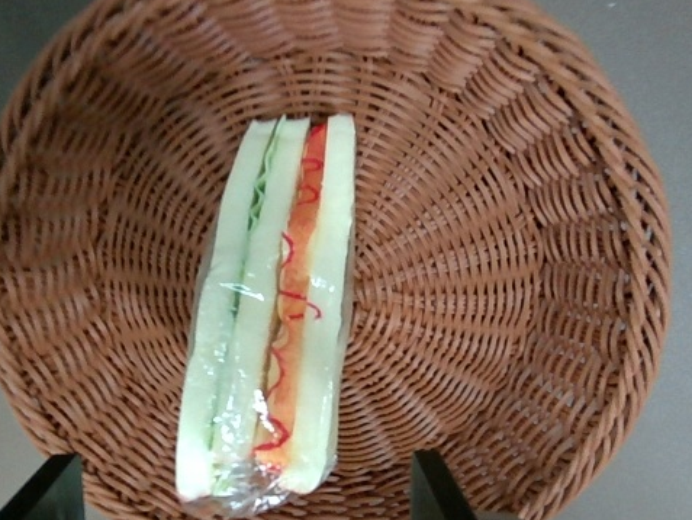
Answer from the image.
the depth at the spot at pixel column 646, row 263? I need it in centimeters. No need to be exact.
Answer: The camera is 23 cm from the spot at pixel column 646, row 263.
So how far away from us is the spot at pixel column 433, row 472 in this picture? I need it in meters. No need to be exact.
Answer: Close to 0.13 m.
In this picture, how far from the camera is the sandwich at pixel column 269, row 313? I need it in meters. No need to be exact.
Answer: It's 0.20 m away.
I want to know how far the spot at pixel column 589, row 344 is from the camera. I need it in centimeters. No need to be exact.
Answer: 25 cm.
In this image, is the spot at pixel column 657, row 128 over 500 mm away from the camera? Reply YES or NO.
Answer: NO.
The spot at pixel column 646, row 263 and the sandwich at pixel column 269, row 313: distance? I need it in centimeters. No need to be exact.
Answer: Around 15 cm, point to point.
